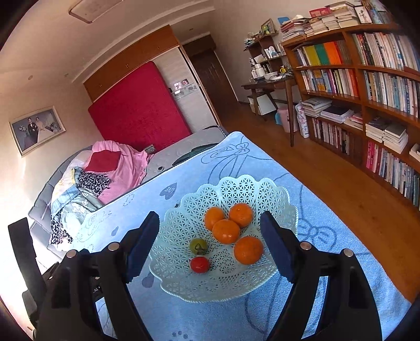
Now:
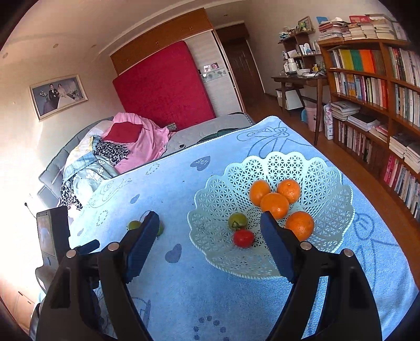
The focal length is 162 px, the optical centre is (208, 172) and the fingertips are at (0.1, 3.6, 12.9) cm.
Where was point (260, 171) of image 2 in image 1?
[214, 197]
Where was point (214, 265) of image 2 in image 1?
[168, 291]
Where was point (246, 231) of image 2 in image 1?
[201, 257]
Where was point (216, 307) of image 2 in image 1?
[182, 323]
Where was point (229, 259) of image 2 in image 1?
[185, 284]
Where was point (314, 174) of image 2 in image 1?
[265, 194]
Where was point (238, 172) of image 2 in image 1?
[194, 201]
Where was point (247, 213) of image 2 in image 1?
[206, 238]
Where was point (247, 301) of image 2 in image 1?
[208, 318]
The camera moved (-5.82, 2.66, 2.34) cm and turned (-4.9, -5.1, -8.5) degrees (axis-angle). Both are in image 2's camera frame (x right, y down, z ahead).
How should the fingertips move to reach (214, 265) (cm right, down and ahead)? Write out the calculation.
In image 1: (168, 291)
Lens distortion: too large to triangulate
Estimated depth ≈ 13.2 cm
Right of the camera ≈ 0.6 cm
Down from the camera ≈ 8.6 cm
From the fingertips = (right, down, depth) - fingertips = (0.6, 8.6, 13.2) - (0.1, 3.6, 12.9) = (0.5, 5.0, 0.3) cm
Would closing now pinch that exact spot? no
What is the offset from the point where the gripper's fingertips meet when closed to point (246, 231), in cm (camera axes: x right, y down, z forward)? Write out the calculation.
In image 1: (201, 257)
Lens distortion: too large to triangulate
Estimated depth ≈ 19.2 cm
Right of the camera ≈ 4.9 cm
Down from the camera ≈ 7.6 cm
From the fingertips = (right, down, depth) - fingertips = (4.9, 7.6, 19.2) - (0.1, 3.6, 12.9) = (4.8, 4.0, 6.3) cm
Would closing now pinch that exact spot? no
